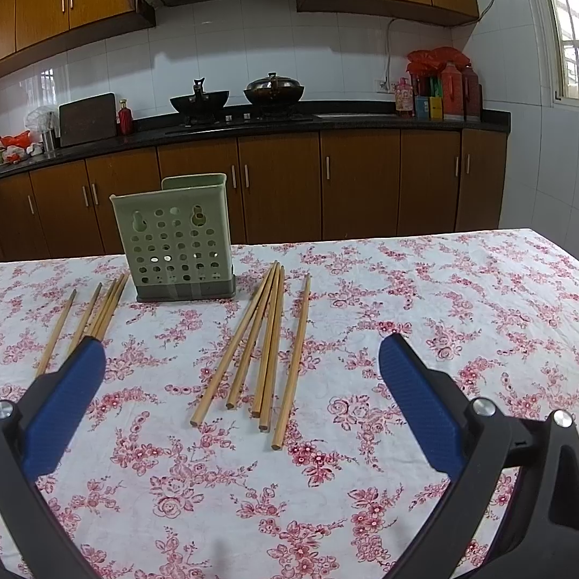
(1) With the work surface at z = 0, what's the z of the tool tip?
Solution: 13.4cm
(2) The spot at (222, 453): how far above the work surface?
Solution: 0.0cm
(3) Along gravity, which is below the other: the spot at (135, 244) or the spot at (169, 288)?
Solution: the spot at (169, 288)
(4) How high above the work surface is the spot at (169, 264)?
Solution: 4.9cm
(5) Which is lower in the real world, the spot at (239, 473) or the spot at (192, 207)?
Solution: the spot at (239, 473)
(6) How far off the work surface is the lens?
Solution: 22.0cm
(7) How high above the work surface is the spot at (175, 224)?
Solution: 10.0cm
